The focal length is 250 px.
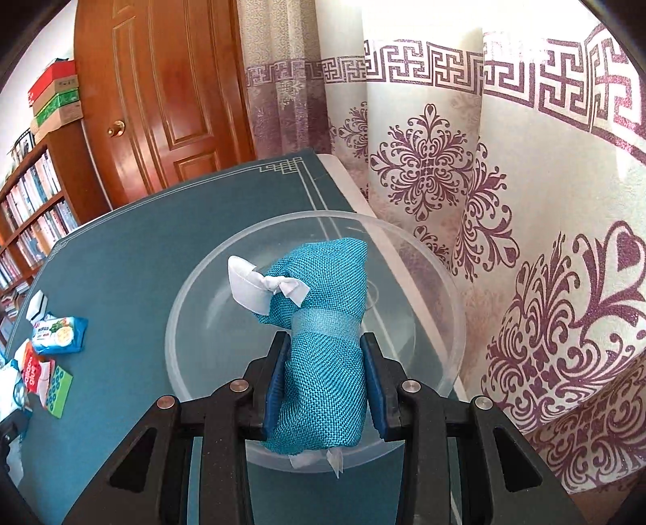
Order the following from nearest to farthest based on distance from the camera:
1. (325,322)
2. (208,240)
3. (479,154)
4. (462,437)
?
(462,437) → (325,322) → (479,154) → (208,240)

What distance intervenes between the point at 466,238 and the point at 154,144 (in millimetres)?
1087

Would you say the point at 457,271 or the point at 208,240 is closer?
the point at 457,271

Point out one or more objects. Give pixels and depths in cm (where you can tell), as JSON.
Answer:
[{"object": "clear plastic bowl", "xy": [194, 291]}, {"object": "teal woven pouch", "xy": [323, 343], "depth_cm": 10.0}]

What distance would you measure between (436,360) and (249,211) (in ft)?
0.975

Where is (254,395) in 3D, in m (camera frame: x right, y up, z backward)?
(-0.023, -0.041, -0.074)

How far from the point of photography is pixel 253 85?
401 millimetres

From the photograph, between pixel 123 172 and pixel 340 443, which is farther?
pixel 123 172

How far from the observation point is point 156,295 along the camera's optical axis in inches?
9.31

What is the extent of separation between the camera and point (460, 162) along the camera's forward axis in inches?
9.10

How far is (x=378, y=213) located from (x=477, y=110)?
179 mm

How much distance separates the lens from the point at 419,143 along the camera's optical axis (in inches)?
8.79

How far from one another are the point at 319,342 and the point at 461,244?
15.3 cm

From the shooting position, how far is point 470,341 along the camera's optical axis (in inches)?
6.82

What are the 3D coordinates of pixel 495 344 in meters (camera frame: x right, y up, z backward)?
(0.108, -0.044, -0.124)

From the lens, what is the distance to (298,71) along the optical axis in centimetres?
36.9

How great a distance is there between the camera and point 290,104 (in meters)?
0.421

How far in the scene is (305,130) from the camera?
0.452m
